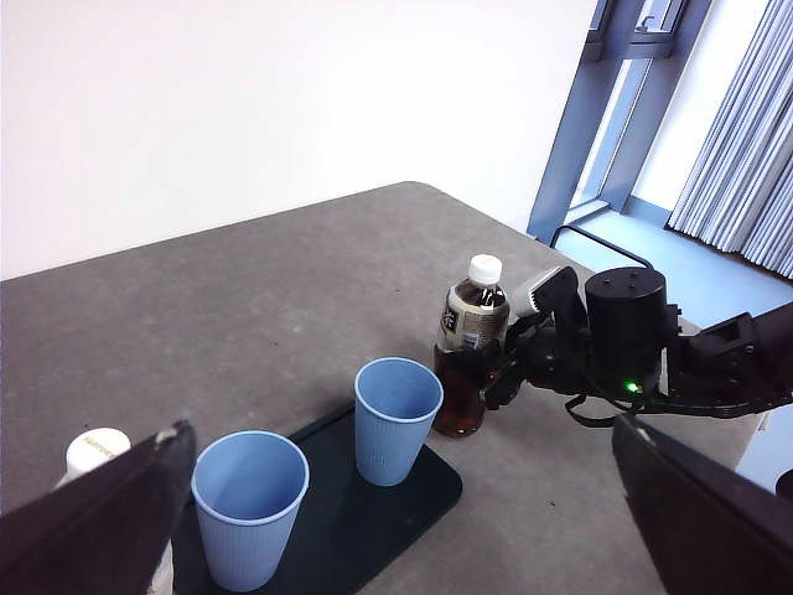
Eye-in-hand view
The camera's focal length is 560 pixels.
Assuming the axes x right, y down, z forward, what is the location of the bottle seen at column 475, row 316 in cm relative to the camera?
(6.8, 1.8, 54.9)
